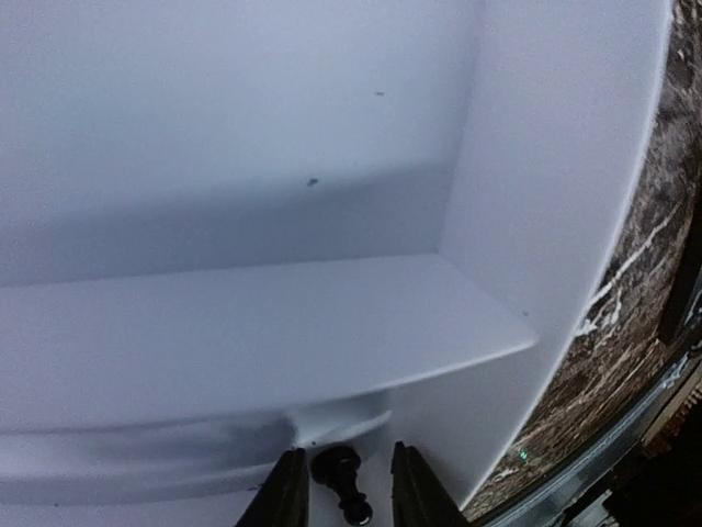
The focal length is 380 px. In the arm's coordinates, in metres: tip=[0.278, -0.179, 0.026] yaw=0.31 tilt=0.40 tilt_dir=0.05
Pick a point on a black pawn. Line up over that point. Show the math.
Black pawn: at (335, 467)
Going straight down, the gripper lands at: (337, 437)
Gap right in the image ~ -0.002 m
Gap up in the image ~ -0.004 m
Image right, in the arm's axes = (cos(yaw), sin(yaw)) = (cos(0.31), sin(0.31)) = (0.952, 0.305)
Image up, in the arm's axes = (-sin(yaw), cos(yaw)) = (-0.305, 0.952)
Move = gap right * image right + gap up * image up = -0.002 * (0.952, 0.305) + (-0.004) * (-0.305, 0.952) = (-0.001, -0.004) m
New position = tip + move = (0.278, -0.179) + (-0.001, -0.004) = (0.277, -0.183) m
Distance to move = sqrt((-0.001)**2 + (-0.004)**2) = 0.004 m
Lined up before moving (within 0.02 m)? 0.004 < 0.02, so yes
